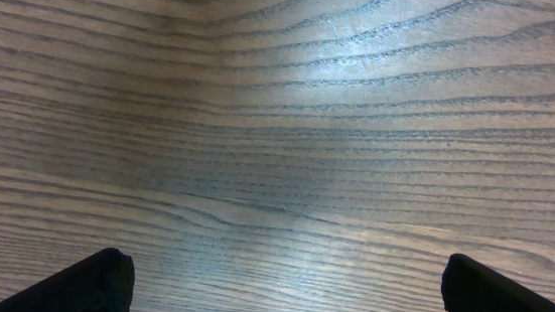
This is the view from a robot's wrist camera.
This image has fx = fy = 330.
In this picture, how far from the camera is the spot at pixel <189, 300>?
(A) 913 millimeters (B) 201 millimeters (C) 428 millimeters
B
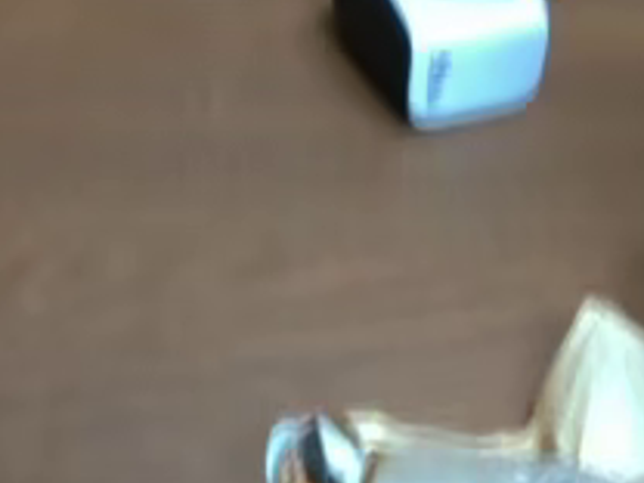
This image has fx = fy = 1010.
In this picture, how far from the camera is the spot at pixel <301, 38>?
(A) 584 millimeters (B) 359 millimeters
A
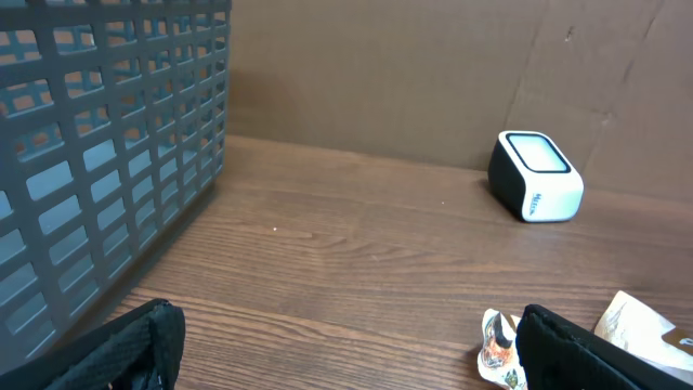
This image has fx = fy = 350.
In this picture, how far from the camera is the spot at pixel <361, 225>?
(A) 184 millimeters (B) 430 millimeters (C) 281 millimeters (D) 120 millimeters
B
